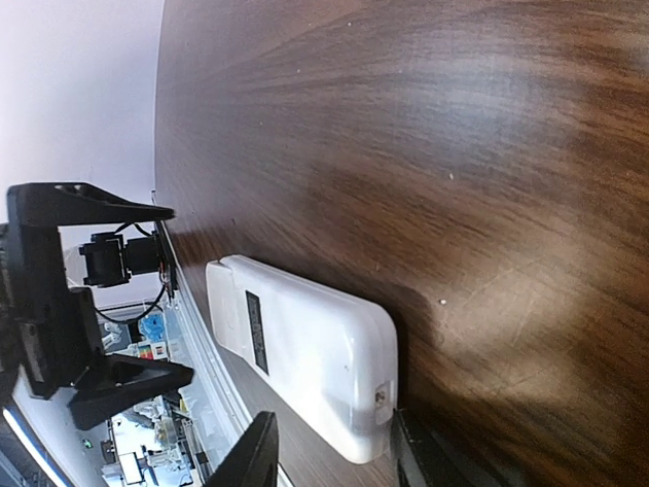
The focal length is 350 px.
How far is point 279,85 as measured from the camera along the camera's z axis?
14.0cm

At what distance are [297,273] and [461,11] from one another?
0.114 meters

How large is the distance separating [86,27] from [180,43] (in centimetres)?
37.2

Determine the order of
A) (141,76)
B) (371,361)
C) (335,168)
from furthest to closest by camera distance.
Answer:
1. (141,76)
2. (335,168)
3. (371,361)

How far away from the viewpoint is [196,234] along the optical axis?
1.048ft

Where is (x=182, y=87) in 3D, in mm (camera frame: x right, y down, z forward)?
(-152, -167, 327)

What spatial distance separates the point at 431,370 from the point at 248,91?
0.158m

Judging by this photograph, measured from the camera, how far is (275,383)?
0.138 metres

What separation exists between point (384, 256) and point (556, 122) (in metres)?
0.061

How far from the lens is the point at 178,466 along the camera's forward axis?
8.568 ft

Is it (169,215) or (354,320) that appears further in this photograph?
(169,215)

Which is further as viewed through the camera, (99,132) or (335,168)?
(99,132)

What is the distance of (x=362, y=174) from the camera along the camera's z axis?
0.103 meters

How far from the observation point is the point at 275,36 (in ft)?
0.457

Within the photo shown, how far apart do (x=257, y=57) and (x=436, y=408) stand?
169 mm

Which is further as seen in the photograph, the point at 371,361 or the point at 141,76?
the point at 141,76

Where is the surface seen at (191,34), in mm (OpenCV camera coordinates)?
(-131, -205, 284)

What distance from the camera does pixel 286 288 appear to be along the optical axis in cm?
12.2

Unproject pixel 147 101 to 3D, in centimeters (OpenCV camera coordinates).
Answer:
(-35.5, -28.3, 59.8)

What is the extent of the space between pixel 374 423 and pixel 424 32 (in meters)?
0.106

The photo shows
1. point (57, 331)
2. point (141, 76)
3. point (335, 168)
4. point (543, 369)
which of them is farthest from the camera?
point (141, 76)

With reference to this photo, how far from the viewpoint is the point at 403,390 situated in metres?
0.099

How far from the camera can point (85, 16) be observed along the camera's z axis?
464 millimetres
